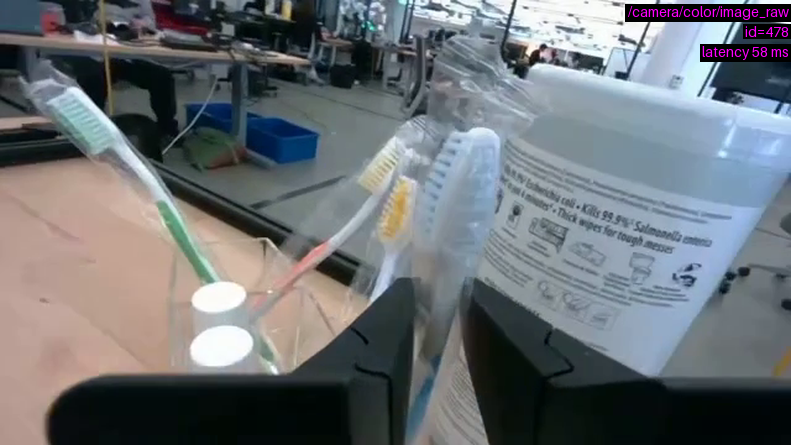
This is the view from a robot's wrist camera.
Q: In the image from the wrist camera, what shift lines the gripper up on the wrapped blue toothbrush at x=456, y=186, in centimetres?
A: 0.4 cm right; 3.1 cm up
